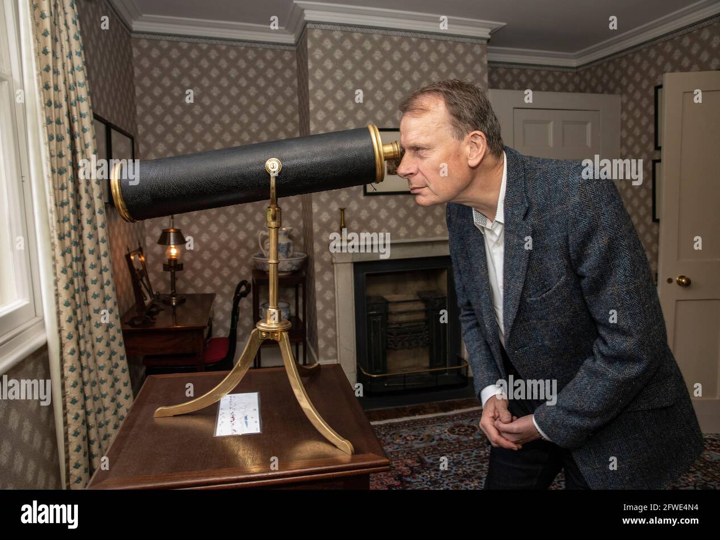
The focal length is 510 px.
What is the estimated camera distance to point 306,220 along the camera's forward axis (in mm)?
4297

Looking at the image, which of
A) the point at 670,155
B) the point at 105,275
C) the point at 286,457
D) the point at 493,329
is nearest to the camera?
the point at 286,457

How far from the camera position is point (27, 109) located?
189cm

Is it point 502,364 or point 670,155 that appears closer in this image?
point 502,364

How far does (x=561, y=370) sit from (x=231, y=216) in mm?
3636

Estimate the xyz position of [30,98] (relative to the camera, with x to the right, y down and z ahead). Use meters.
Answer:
(-1.22, -0.63, 1.89)

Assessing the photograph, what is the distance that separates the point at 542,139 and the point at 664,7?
4.11ft

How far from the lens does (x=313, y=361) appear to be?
4316 millimetres

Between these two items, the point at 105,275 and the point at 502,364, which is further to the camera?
the point at 105,275

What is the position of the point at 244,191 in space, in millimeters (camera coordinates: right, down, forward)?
(-245, -167, 1086)

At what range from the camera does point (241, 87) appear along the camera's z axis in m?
4.37

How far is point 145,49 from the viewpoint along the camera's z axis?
13.5ft

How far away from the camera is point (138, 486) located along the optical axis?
0.94 metres

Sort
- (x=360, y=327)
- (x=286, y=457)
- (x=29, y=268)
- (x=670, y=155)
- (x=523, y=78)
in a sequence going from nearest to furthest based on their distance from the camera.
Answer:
(x=286, y=457) → (x=29, y=268) → (x=670, y=155) → (x=360, y=327) → (x=523, y=78)

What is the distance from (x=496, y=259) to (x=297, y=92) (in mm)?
3595

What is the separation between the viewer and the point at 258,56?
437cm

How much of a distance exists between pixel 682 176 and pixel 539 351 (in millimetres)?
2455

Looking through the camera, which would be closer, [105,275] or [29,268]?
[29,268]

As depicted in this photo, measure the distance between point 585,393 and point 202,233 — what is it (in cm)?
380

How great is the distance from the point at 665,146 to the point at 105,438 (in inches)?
133

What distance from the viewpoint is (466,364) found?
420 cm

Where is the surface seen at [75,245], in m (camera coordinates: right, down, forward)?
(-1.19, -0.10, 2.13)

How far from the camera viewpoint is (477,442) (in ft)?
10.6
